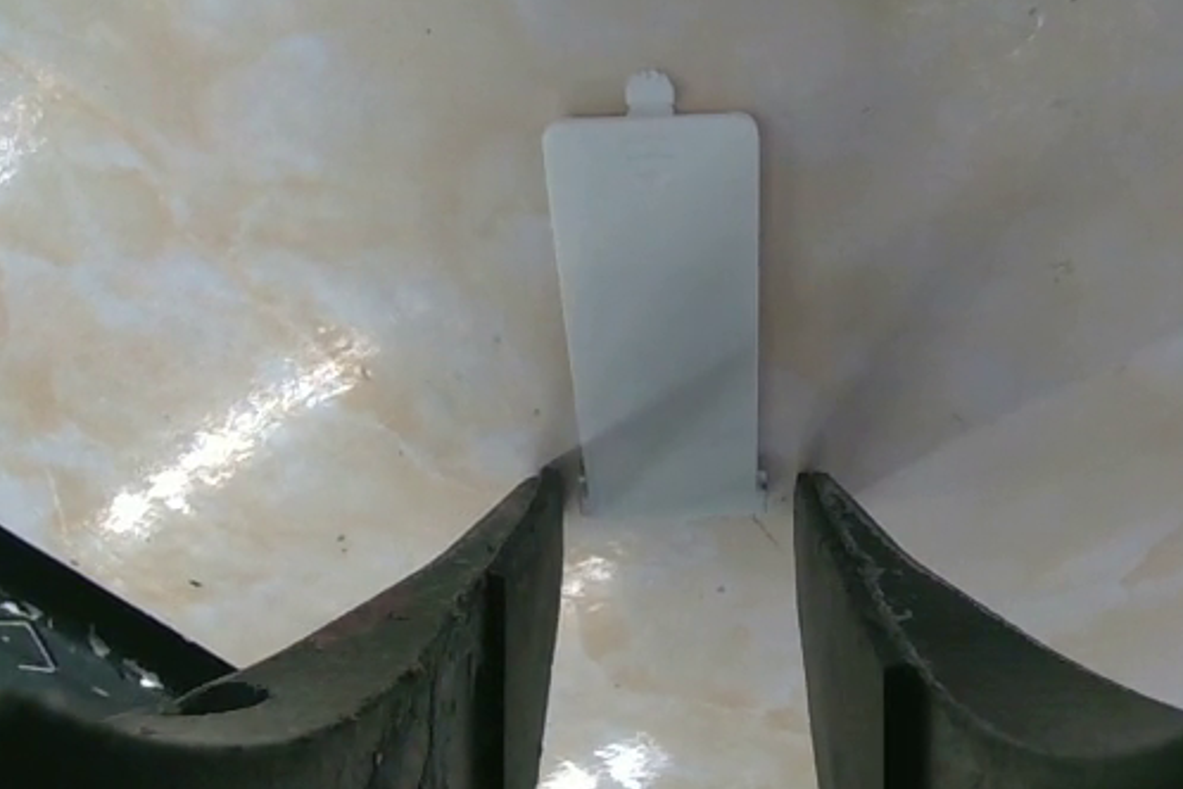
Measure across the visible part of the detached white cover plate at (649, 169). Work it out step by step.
Real size ≈ 2.4 cm
Opposite edges: (562, 295), (757, 294)
Size in the image = √((757 − 562)² + (295 − 294)²) = 195 px
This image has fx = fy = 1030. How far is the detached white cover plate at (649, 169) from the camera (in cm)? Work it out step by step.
Distance from the camera = focal length × real size / size in the image = 1030 × 2.4 / 195 = 12.7 cm
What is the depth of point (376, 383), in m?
0.137
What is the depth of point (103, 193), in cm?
12.0
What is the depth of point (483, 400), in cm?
13.9
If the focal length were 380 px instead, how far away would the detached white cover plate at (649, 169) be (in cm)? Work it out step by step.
Distance from the camera = focal length × real size / size in the image = 380 × 2.4 / 195 = 4.7 cm
